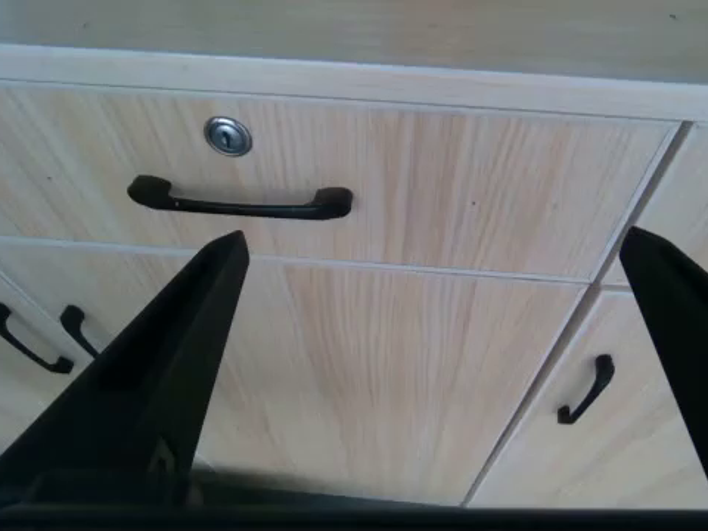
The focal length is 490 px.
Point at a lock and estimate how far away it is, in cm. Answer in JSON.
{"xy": [227, 136], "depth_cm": 27.5}
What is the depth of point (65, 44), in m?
0.237
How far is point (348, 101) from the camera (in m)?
0.252
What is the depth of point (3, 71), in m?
0.246
